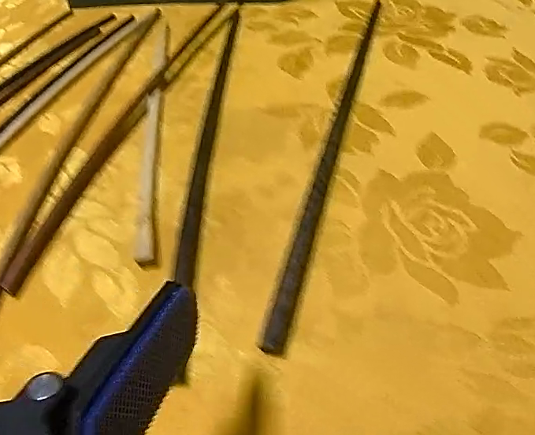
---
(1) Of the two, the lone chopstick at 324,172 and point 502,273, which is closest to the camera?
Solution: point 502,273
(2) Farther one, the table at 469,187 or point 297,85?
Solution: point 297,85
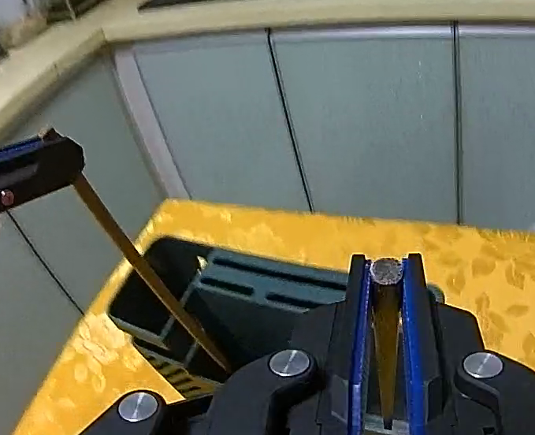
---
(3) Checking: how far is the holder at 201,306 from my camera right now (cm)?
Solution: 32.2 cm
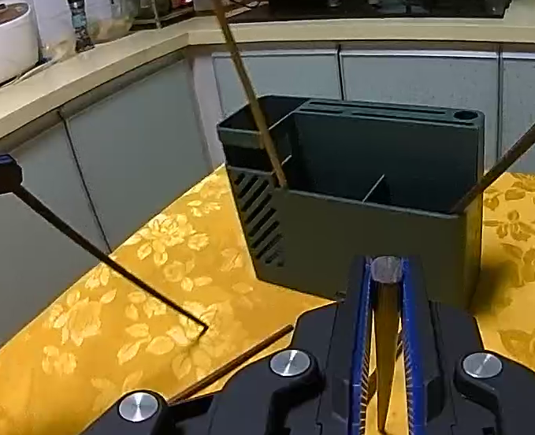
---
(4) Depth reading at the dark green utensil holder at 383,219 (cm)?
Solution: 35.2 cm
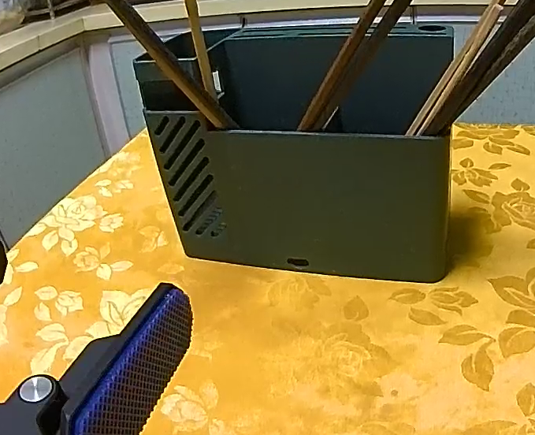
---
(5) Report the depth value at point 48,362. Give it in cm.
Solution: 31.6 cm
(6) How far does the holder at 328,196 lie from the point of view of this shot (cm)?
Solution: 31.2 cm
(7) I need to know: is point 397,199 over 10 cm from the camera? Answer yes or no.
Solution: yes
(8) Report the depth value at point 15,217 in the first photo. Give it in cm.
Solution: 21.9 cm
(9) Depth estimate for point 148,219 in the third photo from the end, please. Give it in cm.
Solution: 134.7 cm
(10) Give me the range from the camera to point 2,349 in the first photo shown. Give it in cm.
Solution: 17.1 cm
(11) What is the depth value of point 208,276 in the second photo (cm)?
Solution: 31.7 cm
